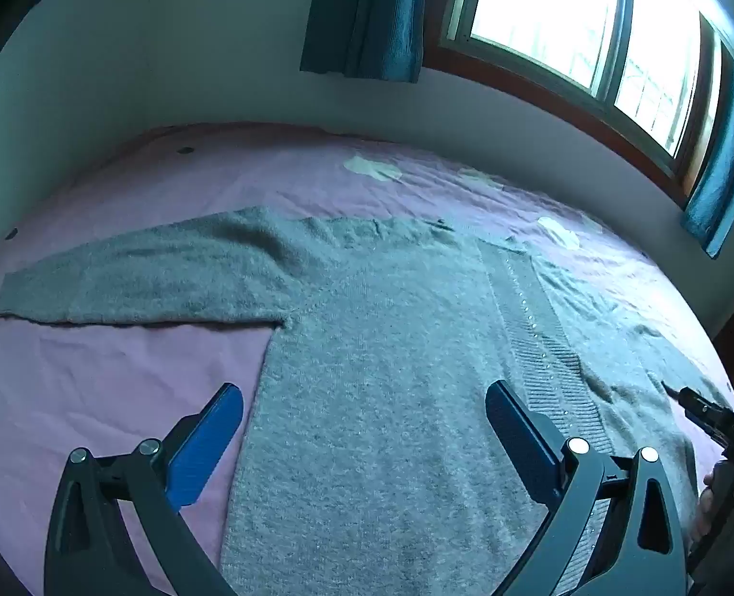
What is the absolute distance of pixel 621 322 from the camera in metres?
0.312

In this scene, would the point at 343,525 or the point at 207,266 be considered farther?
the point at 207,266

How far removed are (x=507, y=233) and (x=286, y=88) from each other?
0.613 meters

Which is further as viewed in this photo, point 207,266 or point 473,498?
point 207,266

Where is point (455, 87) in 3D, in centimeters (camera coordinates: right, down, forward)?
(21.4, -51.1, 57.6)

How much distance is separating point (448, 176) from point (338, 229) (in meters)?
0.309

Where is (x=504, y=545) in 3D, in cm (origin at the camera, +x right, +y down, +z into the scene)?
(8.2, 14.6, 11.8)

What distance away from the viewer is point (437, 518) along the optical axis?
0.127 m

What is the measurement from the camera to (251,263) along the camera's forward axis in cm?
25.3

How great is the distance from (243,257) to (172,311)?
0.274ft

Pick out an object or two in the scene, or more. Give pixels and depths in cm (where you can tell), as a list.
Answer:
- grey knitted cardigan (375,355): 20.8 cm
- ribbed button band (542,337)
- window (580,43)
- grey wall (172,77)
- pink bedsheet (101,374)

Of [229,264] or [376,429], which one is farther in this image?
[229,264]

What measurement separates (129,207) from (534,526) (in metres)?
0.542

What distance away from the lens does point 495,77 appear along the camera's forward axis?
0.547 m

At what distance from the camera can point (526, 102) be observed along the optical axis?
0.570 m

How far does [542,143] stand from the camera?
630 millimetres

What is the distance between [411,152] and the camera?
0.600 metres

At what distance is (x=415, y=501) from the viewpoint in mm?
134
